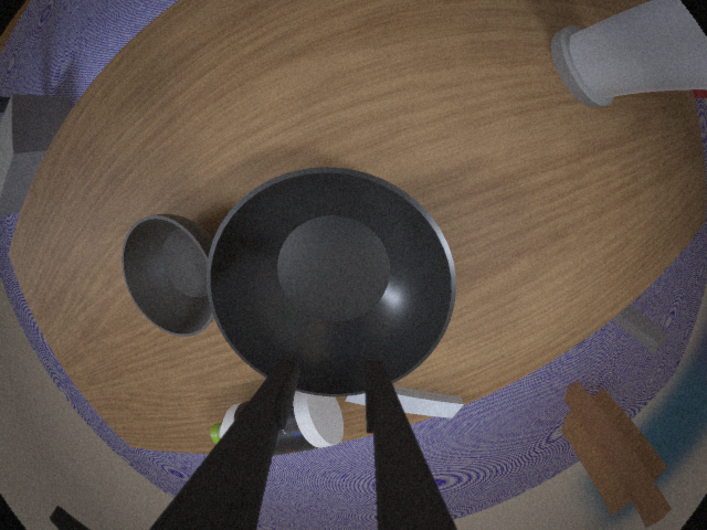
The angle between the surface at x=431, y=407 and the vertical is 90°.
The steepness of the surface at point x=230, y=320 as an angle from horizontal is 81°.
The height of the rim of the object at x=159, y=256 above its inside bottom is 4.0 cm.
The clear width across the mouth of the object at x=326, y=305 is 15.2 cm.
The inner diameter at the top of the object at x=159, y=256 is 9.5 cm.
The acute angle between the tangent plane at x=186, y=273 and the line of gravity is 90°.
